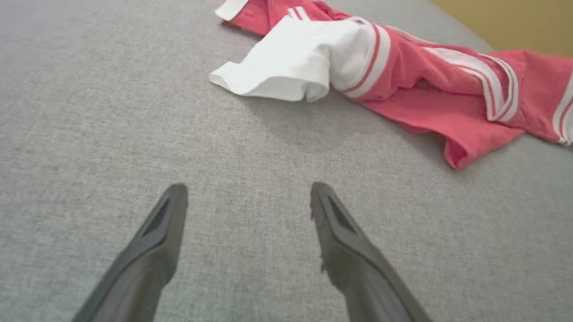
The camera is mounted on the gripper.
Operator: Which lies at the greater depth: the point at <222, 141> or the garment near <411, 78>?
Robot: The garment near <411, 78>.
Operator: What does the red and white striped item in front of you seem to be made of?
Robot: Soft fabric
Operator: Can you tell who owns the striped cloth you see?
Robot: No, I can't tell who owns it from this photo.
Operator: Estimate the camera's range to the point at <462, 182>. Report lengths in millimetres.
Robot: 218mm.
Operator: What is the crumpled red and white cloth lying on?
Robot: It is lying on a flat grey surface.
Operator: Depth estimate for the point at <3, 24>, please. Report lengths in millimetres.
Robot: 197mm.
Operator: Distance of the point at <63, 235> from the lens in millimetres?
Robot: 114mm.
